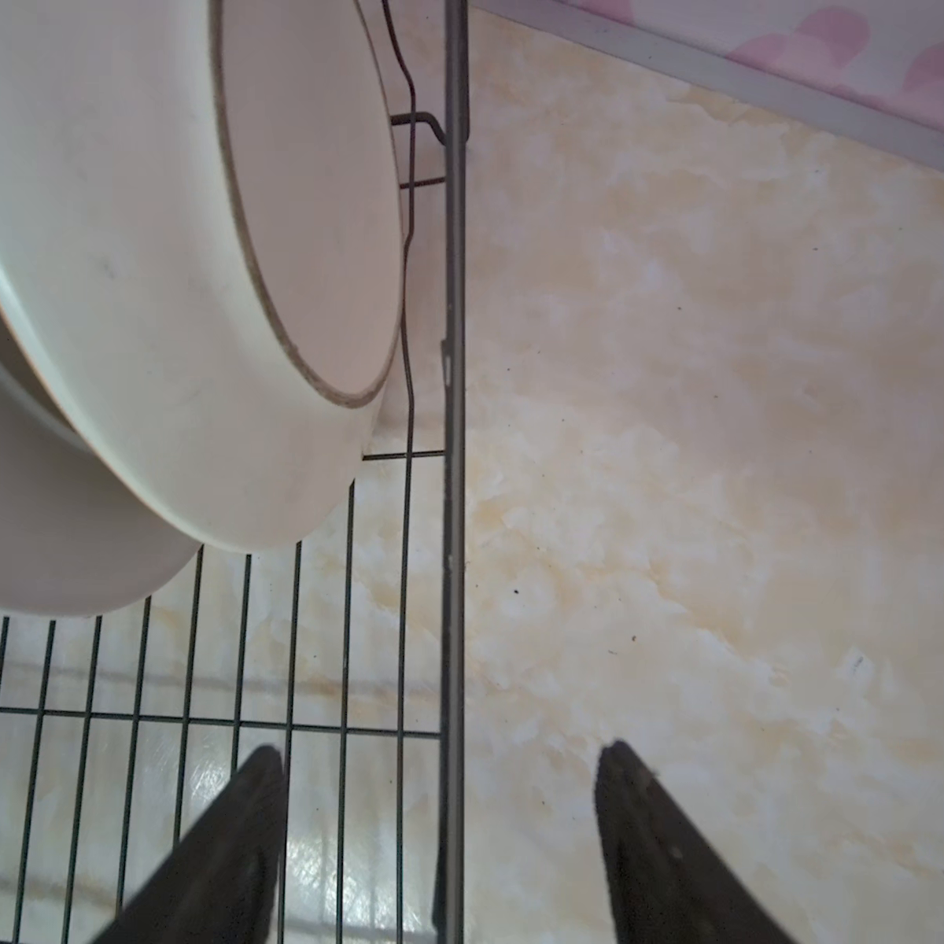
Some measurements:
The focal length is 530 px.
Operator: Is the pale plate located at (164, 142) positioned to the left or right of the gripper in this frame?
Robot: Left.
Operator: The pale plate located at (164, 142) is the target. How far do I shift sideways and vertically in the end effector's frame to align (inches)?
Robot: Left by 2.0in, then up by 3.8in.
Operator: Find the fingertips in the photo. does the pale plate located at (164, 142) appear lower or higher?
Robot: Higher.
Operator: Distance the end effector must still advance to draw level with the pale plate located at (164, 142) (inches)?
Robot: 2.2in.
